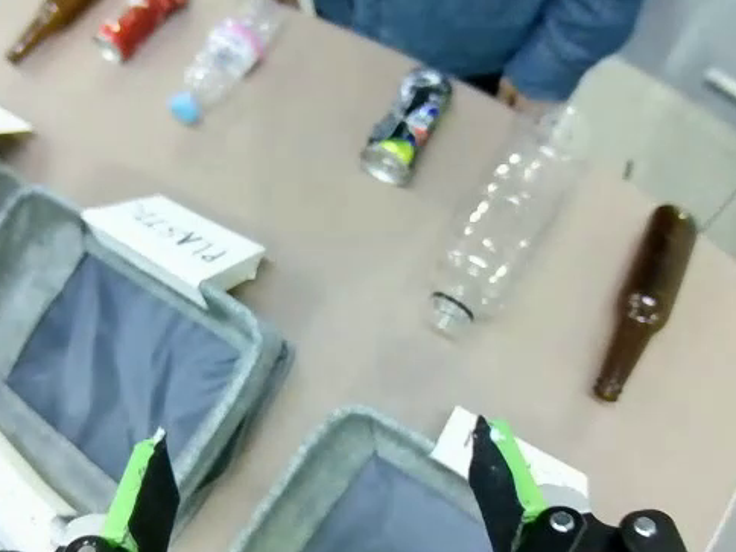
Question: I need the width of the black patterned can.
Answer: 0.044 meters

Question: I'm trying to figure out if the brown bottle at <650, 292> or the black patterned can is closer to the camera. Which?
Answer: The brown bottle

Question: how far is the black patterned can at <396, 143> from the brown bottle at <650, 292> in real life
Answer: 0.267 meters

